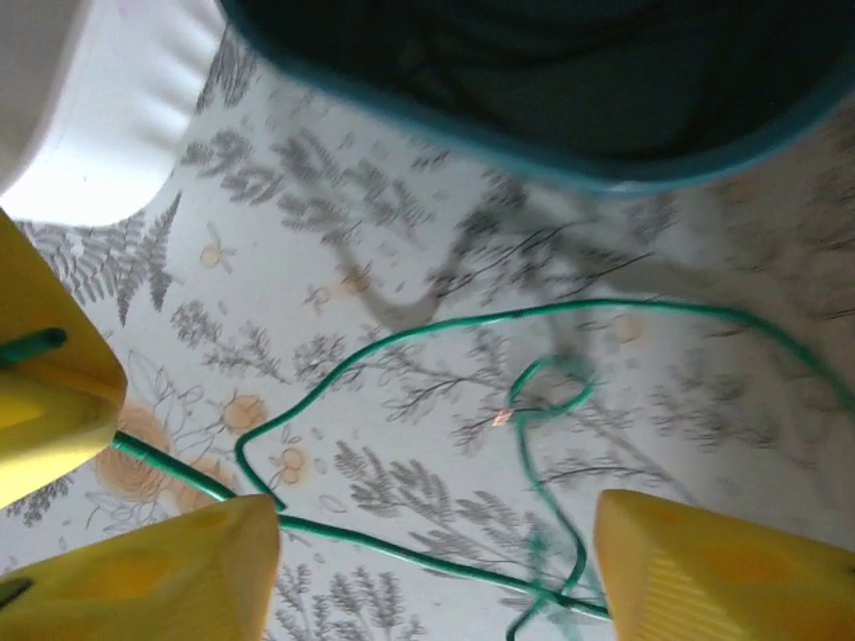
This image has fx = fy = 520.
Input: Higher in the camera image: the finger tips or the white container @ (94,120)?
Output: The white container @ (94,120)
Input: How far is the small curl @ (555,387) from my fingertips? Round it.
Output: Around 9 centimetres
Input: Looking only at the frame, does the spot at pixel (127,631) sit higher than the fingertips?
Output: Nope
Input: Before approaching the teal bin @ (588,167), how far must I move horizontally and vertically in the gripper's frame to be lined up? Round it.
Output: Right: 3 centimetres; up: 5 centimetres
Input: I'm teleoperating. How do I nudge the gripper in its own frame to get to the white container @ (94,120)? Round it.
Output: Left: 11 centimetres; up: 6 centimetres; forward: 10 centimetres
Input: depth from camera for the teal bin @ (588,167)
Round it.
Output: Around 11 centimetres
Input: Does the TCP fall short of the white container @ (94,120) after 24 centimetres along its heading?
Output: Nope
